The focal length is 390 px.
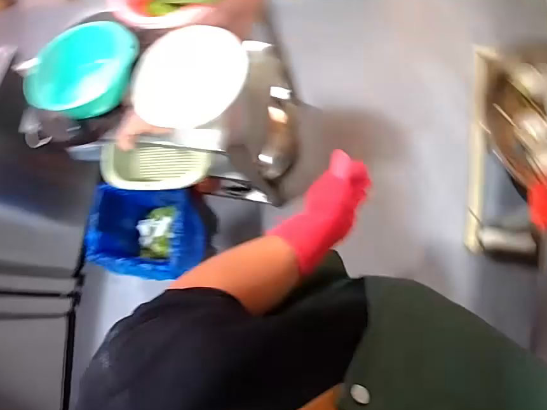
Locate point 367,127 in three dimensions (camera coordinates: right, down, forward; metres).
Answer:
(0.375, -0.308, 1.512)

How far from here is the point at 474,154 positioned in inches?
50.04

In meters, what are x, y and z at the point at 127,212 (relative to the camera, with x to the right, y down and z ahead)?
(-0.502, 0.033, 1.278)

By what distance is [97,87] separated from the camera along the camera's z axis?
68.5 cm

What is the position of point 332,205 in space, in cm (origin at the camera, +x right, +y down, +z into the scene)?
(7.7, 0.1, 51.2)

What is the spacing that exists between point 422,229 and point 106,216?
1095mm

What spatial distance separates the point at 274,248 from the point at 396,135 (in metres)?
1.174

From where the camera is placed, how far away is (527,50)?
1.297 metres

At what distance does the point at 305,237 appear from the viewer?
1.621 ft

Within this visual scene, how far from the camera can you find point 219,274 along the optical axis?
0.409 m

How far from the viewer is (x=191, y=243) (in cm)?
116.1

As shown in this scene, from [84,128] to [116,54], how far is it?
0.598ft

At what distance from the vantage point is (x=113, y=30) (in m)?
0.674

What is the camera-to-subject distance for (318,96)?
158.6 cm

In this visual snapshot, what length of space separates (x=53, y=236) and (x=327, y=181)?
0.931 metres

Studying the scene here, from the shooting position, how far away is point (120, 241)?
4.011ft
